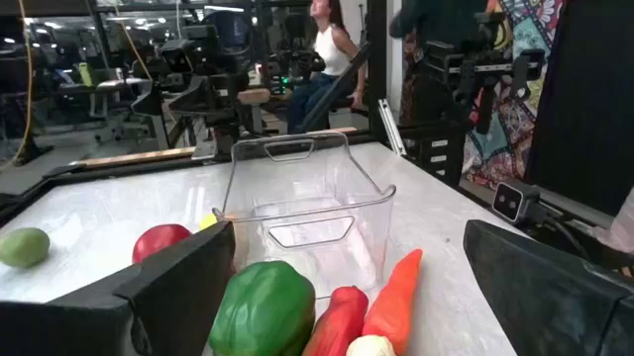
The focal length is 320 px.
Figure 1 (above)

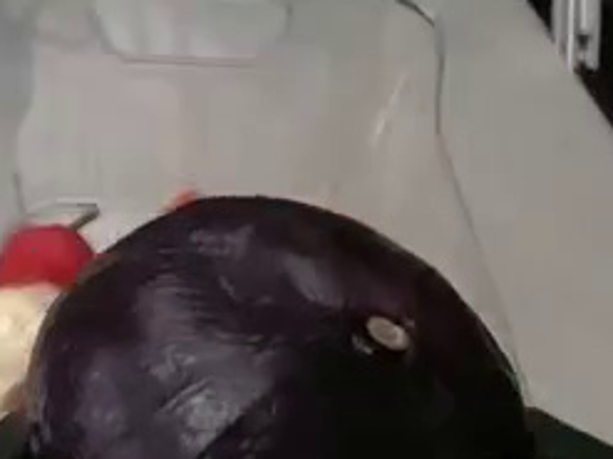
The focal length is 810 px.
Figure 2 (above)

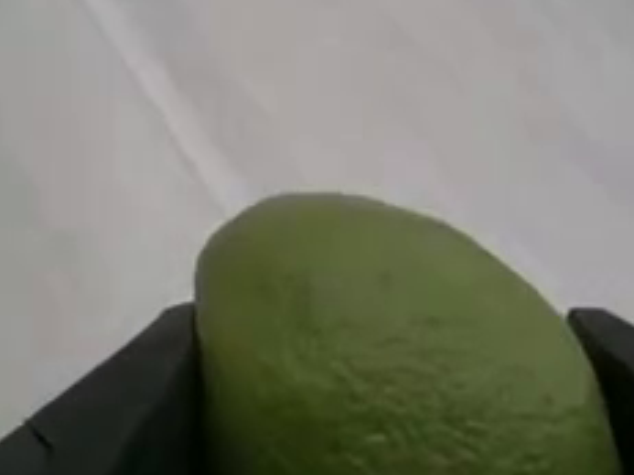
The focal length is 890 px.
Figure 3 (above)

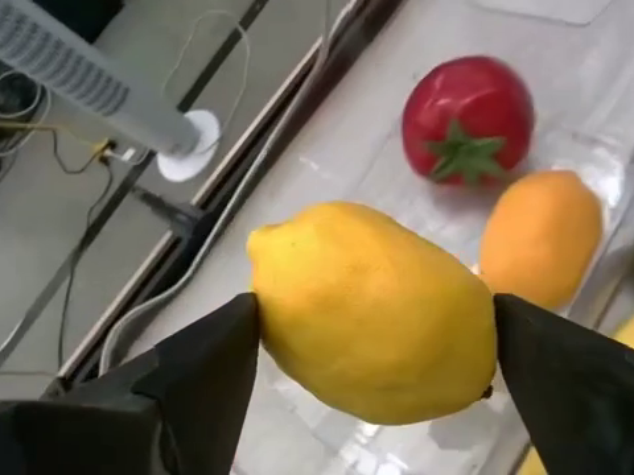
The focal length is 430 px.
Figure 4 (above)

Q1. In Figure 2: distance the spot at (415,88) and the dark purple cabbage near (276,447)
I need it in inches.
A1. 15.1 in

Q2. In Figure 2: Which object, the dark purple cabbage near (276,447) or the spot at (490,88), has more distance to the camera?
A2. the spot at (490,88)

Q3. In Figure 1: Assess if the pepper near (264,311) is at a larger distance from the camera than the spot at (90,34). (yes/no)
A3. no

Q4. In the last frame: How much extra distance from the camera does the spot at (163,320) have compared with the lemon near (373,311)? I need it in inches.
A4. 9.7 in

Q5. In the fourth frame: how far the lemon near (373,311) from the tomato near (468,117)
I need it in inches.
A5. 5.7 in

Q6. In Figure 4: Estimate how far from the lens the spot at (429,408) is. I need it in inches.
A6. 3.8 in

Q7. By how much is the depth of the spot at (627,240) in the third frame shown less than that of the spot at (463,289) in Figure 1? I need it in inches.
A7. 5.1 in

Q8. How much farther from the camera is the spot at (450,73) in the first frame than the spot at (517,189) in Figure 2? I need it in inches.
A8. 13.1 in

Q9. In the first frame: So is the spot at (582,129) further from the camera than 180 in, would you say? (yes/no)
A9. no

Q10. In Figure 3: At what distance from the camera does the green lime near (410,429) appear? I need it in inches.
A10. 3.3 in

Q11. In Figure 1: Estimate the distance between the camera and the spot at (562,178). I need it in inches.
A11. 84.3 in

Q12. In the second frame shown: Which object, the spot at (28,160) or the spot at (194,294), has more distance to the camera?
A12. the spot at (28,160)

